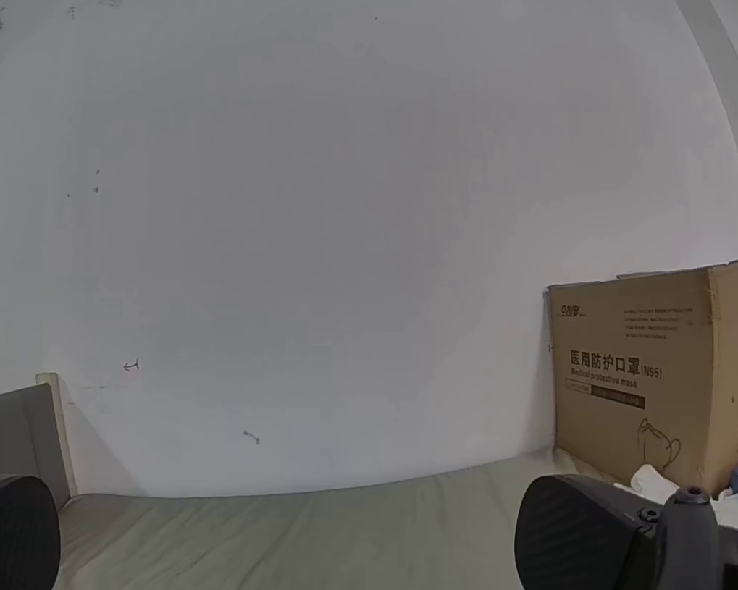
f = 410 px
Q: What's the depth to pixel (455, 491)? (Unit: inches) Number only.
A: 38.6
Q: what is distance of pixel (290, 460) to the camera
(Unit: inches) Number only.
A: 42.3
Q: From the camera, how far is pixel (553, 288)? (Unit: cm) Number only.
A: 118.8
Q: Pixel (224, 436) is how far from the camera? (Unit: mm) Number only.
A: 1049
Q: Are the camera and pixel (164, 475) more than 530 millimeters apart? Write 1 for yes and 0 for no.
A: 1
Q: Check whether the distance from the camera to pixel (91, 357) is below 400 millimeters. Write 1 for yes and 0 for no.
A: 0
